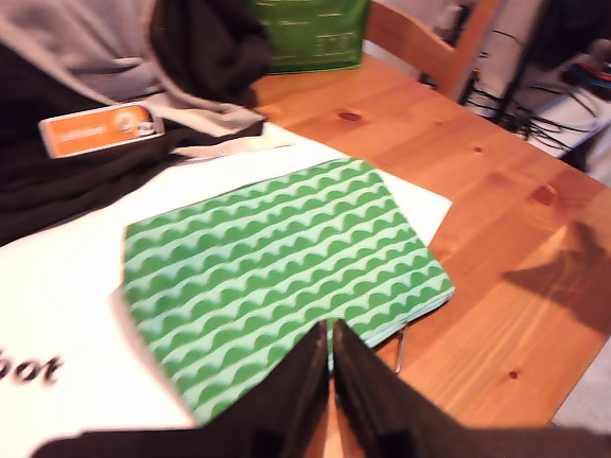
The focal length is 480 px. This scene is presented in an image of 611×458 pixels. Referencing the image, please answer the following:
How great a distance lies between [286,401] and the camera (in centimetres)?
8.8

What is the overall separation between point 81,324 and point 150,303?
5.9 centimetres

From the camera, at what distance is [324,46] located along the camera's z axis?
0.63 m

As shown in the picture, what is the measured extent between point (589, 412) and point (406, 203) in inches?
41.10

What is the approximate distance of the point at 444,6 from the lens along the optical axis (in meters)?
1.30

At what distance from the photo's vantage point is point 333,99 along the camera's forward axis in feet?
1.96

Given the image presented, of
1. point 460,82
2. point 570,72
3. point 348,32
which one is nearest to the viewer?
point 348,32

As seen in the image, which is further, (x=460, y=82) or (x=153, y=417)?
(x=460, y=82)

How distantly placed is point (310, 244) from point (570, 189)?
0.34m

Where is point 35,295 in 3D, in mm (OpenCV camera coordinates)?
(-185, 45, 334)

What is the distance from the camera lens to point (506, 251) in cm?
43.3

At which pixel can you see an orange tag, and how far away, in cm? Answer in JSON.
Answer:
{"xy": [100, 128], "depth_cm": 45.4}

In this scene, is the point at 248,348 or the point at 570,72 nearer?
the point at 248,348

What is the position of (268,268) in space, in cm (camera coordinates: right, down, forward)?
(-2.6, 2.8, 33.6)

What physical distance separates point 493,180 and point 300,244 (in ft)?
0.89

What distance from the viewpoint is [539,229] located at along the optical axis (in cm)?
46.4

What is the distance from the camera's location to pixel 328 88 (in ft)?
2.03

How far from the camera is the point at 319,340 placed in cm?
11.5
